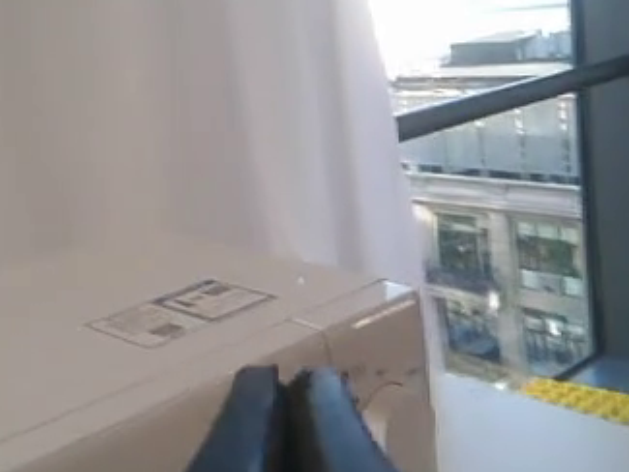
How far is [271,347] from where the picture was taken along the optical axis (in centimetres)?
46.5

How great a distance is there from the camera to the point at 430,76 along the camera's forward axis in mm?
2325

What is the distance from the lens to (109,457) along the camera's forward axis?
0.405 m

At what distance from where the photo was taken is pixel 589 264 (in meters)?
2.627

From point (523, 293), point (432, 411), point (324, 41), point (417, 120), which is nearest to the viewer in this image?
point (432, 411)

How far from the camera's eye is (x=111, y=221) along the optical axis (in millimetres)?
866

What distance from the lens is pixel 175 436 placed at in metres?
0.426

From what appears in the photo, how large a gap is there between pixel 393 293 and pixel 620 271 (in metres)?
2.129

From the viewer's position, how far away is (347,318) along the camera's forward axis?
0.499 metres

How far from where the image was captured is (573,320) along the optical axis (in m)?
2.728

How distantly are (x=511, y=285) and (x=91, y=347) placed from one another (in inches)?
97.16

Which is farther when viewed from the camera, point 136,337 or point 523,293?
point 523,293

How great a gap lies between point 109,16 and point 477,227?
2.164 metres

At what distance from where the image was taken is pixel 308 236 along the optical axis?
1045 mm

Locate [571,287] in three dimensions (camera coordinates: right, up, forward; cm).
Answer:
(71.5, -14.0, 270.5)

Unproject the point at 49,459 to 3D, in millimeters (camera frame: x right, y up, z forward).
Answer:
(-107, -90, 386)

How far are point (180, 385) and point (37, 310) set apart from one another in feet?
0.540

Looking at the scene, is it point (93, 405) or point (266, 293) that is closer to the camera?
point (93, 405)

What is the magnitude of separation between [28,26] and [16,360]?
40.0 cm

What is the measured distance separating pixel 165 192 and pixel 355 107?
268 mm

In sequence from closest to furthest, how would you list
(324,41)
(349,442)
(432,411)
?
(349,442) < (432,411) < (324,41)

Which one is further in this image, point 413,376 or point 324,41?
point 324,41

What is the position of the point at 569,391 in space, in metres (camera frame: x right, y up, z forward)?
(0.619, -0.376, 2.380)
